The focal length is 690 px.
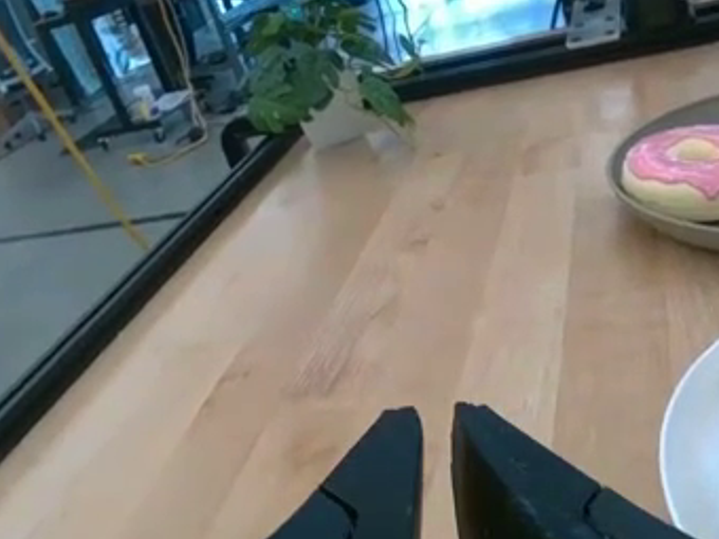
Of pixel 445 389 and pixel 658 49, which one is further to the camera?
pixel 658 49

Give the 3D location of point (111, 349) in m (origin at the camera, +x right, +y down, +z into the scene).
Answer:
(-0.174, 0.057, 0.477)

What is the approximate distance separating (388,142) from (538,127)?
14.3 cm

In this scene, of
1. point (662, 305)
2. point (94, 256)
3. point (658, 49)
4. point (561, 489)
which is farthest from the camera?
point (94, 256)

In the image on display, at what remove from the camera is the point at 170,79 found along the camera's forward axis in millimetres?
3712

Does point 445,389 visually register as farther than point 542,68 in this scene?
No

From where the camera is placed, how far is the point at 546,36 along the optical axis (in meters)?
0.736

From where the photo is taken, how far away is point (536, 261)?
1.355 ft

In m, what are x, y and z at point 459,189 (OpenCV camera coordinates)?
(0.078, -0.062, 0.533)

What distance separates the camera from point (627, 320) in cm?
34.1

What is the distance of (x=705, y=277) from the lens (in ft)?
1.148

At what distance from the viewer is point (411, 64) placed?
0.758 m

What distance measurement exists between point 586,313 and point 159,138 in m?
3.725

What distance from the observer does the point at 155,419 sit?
389 mm

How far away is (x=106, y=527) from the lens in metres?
0.324

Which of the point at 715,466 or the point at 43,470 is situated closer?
the point at 715,466

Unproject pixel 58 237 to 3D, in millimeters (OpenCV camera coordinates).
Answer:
(-1391, -144, 3170)

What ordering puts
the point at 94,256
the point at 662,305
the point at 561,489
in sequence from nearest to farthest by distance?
1. the point at 561,489
2. the point at 662,305
3. the point at 94,256

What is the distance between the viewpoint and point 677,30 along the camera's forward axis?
653mm

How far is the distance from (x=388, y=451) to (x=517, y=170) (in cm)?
47.4

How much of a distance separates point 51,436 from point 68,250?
9.202ft

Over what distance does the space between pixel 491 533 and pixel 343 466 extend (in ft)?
0.064

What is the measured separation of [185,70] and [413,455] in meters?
3.852
